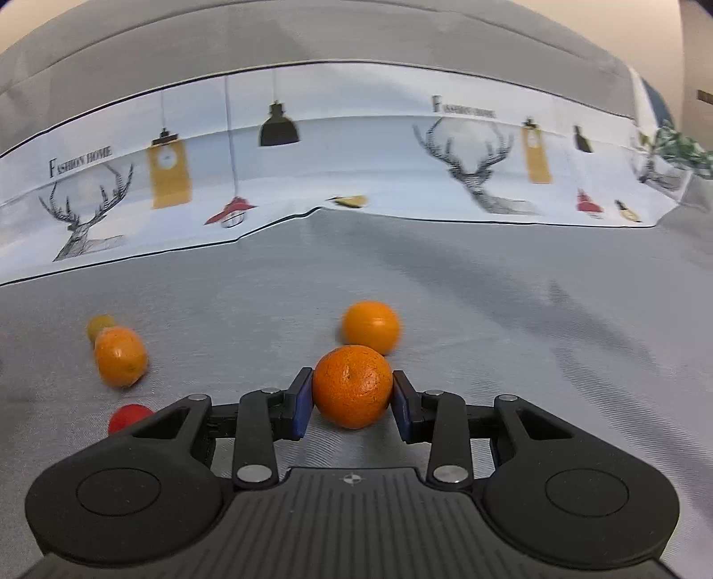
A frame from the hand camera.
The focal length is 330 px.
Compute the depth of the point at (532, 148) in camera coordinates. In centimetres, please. About 49 cm
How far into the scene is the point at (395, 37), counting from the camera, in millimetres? About 392 mm
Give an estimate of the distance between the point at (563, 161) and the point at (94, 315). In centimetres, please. About 75 cm
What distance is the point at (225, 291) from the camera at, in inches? About 10 in
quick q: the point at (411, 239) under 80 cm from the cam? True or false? True
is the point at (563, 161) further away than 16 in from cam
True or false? True
